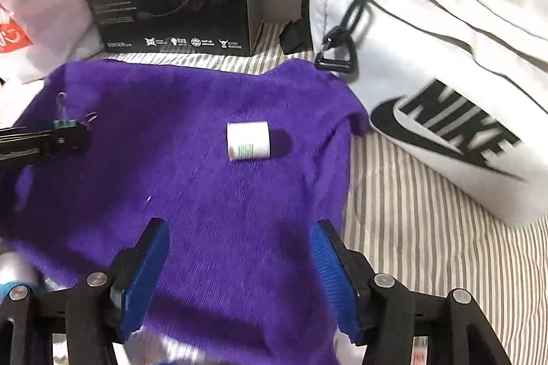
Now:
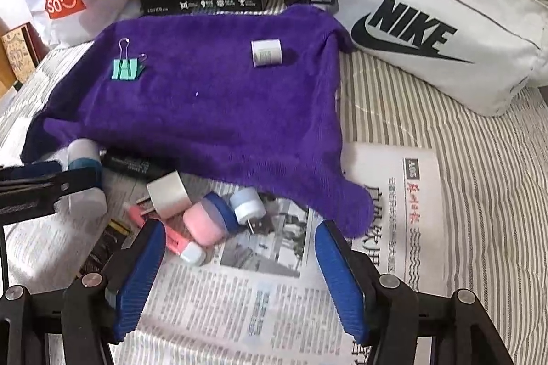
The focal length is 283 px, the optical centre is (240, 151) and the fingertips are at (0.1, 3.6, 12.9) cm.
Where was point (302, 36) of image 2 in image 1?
[300, 113]
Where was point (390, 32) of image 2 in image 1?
[428, 126]
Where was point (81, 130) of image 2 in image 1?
[15, 225]
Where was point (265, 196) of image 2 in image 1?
out of view
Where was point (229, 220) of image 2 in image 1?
out of view
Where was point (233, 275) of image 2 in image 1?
out of view
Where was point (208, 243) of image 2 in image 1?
out of view
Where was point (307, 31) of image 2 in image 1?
[309, 106]
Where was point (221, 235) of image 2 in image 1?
out of view
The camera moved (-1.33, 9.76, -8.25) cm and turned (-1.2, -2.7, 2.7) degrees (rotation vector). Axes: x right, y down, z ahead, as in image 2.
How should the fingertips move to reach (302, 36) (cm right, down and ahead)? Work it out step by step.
In image 1: (300, 113)
Lens distortion: too large to triangulate
Depth ≈ 31.2 cm
Right of the camera ≈ 7.3 cm
Down from the camera ≈ -13.8 cm
From the fingertips = (right, down, depth) - fingertips = (7.3, -13.8, 31.2) - (0.1, 3.6, 12.9) = (7.2, -17.4, 18.3) cm
Would the fingertips close on that exact spot? no
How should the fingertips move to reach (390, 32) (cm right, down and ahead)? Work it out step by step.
In image 1: (428, 126)
Lens distortion: too large to triangulate
Depth ≈ 25.2 cm
Right of the camera ≈ 16.0 cm
Down from the camera ≈ -12.8 cm
From the fingertips = (right, down, depth) - fingertips = (16.0, -12.8, 25.2) - (0.1, 3.6, 12.9) = (15.9, -16.4, 12.3) cm
Would the fingertips close on that exact spot? no
